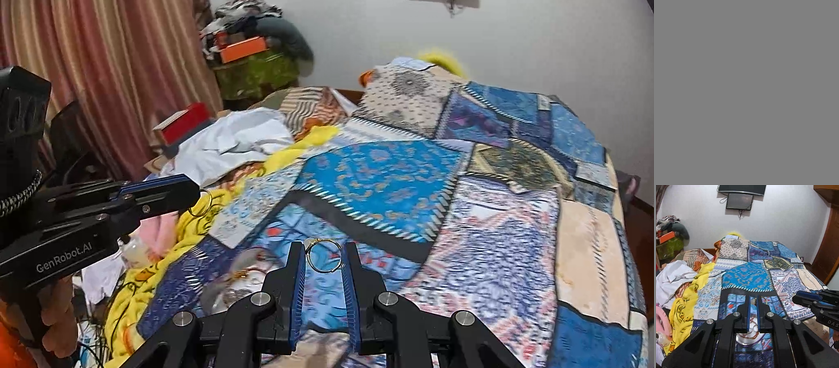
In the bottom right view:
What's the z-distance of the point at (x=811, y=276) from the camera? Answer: 45.3 centimetres
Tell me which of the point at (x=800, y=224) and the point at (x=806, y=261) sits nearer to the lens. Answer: the point at (x=800, y=224)
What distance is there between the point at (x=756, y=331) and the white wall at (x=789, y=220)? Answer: 178.8 centimetres
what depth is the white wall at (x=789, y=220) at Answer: 125.9 centimetres
